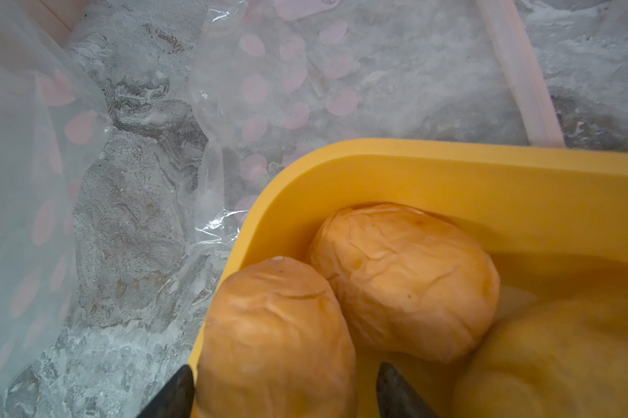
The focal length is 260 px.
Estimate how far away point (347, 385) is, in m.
0.086
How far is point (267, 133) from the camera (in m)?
0.232
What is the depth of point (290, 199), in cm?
12.7
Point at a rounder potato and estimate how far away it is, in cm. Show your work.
Pixel: (407, 278)
Opposite edges: (387, 350), (417, 210)
Size in the image = √((417 - 387)² + (350 - 210)²) = 143 px
Actual size ≈ 6.0 cm
Distance = focal length · actual size / size in the image = 260 · 6.0 / 143 = 10.9 cm
